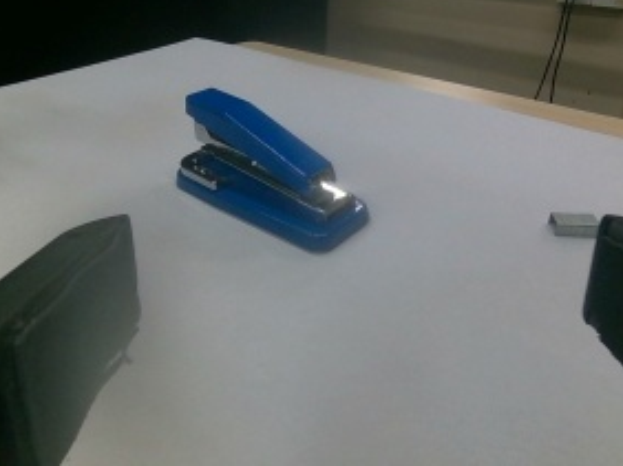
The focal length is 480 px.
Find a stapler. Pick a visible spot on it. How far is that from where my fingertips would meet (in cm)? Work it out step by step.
Where the fingertips would meet: pixel (353, 228), depth: about 11.2 cm
Stapler: pixel (255, 173), depth: about 29.1 cm
Ahead = object depth - fingertip depth = 29.1 - 11.2 = 17.9 cm
Right of the fingertips: about -4.5 cm
Down from the fingertips: about -2.3 cm
Straight-line distance = sqrt(ahead^2 + right^2 + down^2) = sqrt(17.9^2 + (-4.5)^2 + (-2.3)^2) = 18.6 cm
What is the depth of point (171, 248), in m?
0.268
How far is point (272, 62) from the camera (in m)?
0.575
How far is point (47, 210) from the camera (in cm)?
30.4
